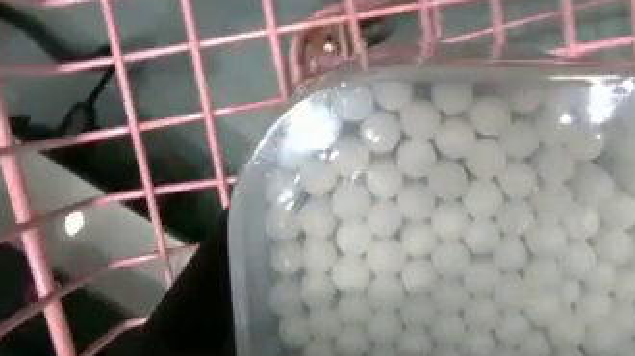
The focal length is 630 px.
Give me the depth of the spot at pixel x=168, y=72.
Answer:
~84 centimetres
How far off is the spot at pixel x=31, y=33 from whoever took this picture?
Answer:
~88 centimetres
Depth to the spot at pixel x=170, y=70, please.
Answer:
~84 centimetres
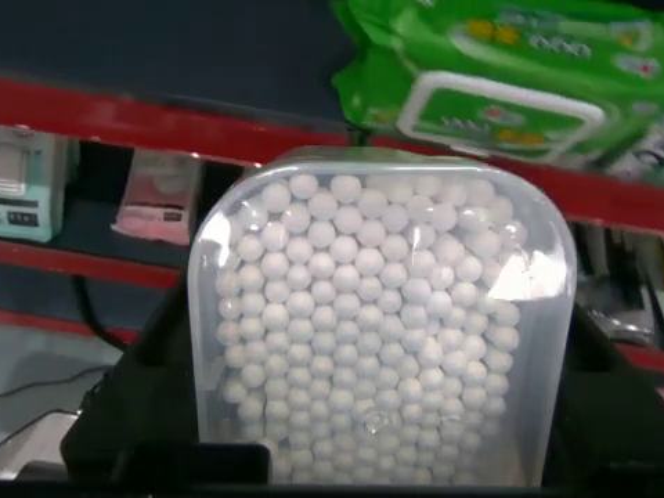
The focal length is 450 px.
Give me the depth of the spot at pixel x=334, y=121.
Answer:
~36 centimetres
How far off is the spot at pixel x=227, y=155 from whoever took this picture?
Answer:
~37 centimetres
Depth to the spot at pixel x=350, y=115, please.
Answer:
~35 centimetres
